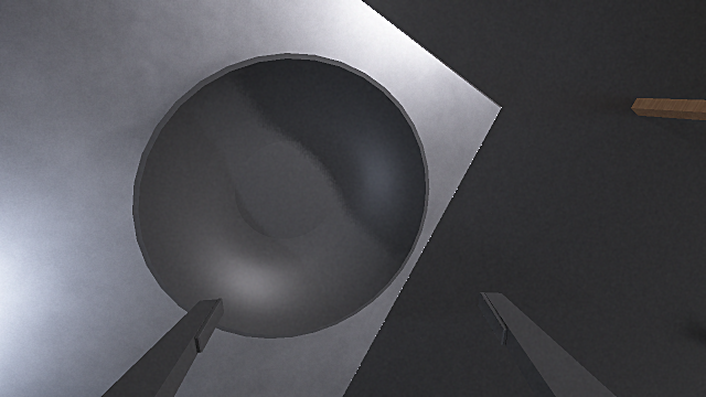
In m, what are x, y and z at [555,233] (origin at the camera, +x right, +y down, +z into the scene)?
(0.862, 0.148, 1.527)

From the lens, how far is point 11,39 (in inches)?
8.04

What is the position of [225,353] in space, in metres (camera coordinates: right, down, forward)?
(-0.110, 0.134, 0.310)

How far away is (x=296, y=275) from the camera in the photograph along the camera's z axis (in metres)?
0.296

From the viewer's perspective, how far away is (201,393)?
12.30 inches

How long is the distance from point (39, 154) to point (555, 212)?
1.638m

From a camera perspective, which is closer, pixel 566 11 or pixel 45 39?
pixel 45 39

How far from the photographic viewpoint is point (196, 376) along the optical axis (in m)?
0.306

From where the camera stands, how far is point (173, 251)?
238 mm

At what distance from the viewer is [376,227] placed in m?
0.303

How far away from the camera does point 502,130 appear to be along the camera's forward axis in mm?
1269

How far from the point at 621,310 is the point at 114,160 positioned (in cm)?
236.6

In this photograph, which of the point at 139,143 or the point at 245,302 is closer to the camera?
the point at 139,143

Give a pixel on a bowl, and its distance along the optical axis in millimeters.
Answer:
(281, 194), 283 millimeters

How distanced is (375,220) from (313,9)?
0.167 meters

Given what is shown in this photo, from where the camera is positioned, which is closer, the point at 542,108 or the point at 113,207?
the point at 113,207

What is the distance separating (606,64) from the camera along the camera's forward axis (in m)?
1.356

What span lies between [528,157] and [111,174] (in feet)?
4.554
